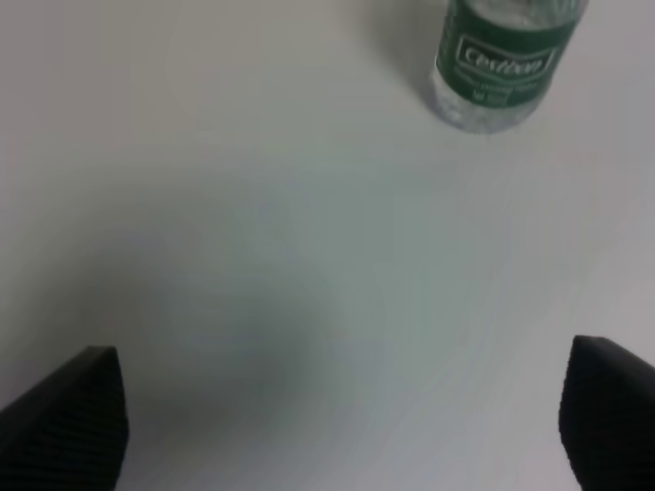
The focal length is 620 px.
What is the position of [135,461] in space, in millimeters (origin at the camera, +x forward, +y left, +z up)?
(243, 75, -84)

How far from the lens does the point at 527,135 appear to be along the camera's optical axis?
327 millimetres

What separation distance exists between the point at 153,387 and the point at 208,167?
110mm

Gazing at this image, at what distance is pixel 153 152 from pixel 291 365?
0.129 m

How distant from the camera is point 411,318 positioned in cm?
27.6

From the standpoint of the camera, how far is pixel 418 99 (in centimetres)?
33.5

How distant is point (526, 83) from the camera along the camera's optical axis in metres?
0.288

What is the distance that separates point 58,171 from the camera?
304 millimetres

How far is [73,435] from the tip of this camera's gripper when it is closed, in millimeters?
48

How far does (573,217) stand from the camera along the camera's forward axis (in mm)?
305

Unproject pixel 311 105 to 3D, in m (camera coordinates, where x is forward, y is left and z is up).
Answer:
(0.330, 0.010, 0.073)

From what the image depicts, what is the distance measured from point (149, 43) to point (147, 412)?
0.202 m

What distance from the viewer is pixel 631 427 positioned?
0.329 feet

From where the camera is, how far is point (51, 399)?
0.093 meters

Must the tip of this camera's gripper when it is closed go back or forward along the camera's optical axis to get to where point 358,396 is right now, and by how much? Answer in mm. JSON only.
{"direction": "forward", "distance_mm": 138}

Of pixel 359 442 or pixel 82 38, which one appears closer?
pixel 359 442

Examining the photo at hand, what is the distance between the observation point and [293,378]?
26.0 centimetres

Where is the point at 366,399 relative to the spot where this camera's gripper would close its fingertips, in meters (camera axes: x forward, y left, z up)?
(0.138, -0.013, -0.034)

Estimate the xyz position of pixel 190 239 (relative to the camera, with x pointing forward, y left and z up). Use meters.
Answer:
(0.289, 0.064, 0.002)

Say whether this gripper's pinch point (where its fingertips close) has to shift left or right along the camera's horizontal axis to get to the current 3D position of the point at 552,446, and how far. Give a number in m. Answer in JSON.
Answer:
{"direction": "right", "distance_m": 0.087}

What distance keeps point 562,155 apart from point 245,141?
0.532 feet

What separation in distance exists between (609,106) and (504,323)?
5.73 inches

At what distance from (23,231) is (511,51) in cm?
23.3
